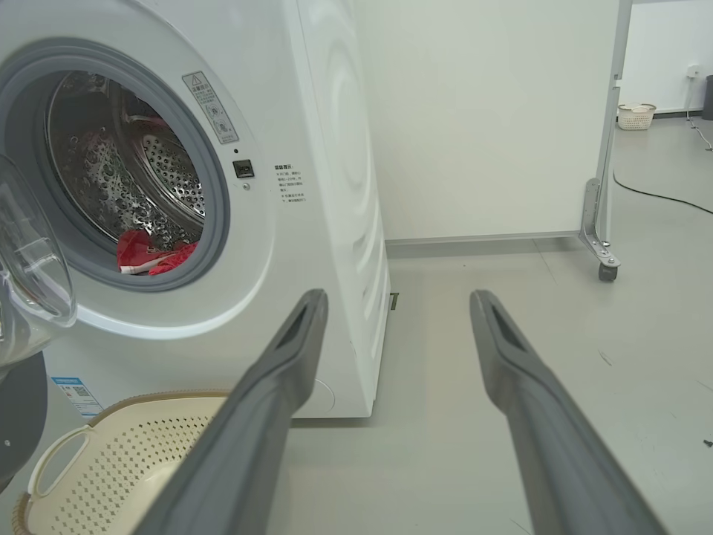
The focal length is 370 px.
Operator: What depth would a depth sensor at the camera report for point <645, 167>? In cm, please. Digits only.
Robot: 161.0
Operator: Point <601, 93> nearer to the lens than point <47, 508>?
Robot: No.
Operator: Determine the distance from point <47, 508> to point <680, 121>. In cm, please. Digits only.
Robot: 339.5
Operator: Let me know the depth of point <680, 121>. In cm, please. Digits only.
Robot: 229.4
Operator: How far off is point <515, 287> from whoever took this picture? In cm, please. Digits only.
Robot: 97.2
